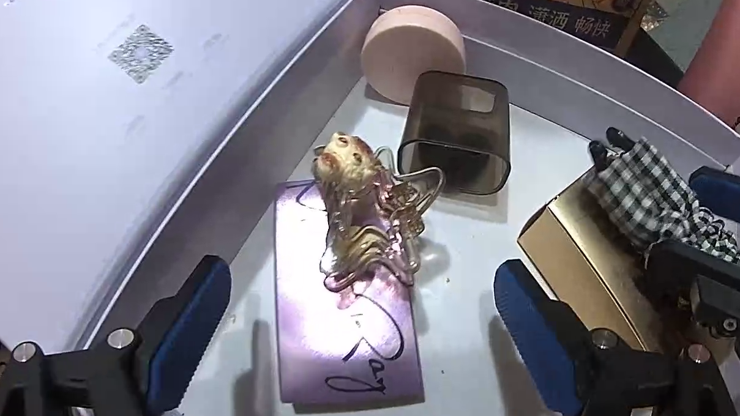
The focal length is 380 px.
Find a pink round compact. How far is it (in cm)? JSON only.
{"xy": [413, 40], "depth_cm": 15.7}
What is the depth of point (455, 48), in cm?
15.5
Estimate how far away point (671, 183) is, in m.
0.098
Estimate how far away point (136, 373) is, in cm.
6.0
